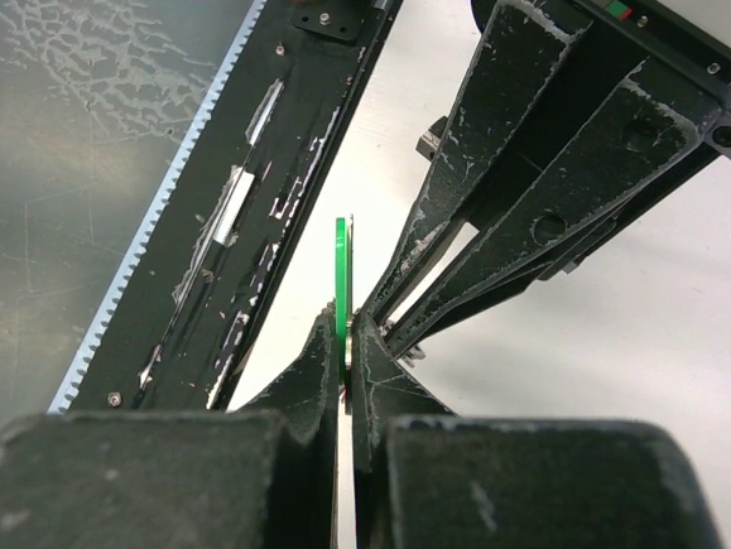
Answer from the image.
Prompt: Let me check the distance from the spot at <634, 351> to the spot at <621, 280>. Use centimetres. Leave out the unit.
Response: 5.8

Prompt: From the camera's point of view, is the spot at <634, 351> more than 90 cm away? Yes or no?
Response: no

Prompt: Assess if the spot at <278, 22> is at a larger distance from the camera than the spot at <234, 446>. Yes or no?
Response: yes

Prompt: Under 78 cm from the camera, the spot at <621, 280>? Yes or no?
Response: yes

Prompt: How far away does the spot at <202, 230> sit from the point where this was shot? Use centimetres. Leave out the unit.
Response: 43.1

Prompt: Report the point-to-point distance between the spot at <234, 446> and the spot at <260, 346>. Use centimetres. Leave out the unit.
Response: 38.9

Prompt: Using depth, how far is the spot at <202, 230> from the spot at <278, 22>? Use centimetres. Leave out the unit.
Response: 22.4

Prompt: distance from camera to the spot at <96, 261>? Use centimetres. Leave out the unit.
Response: 43.0

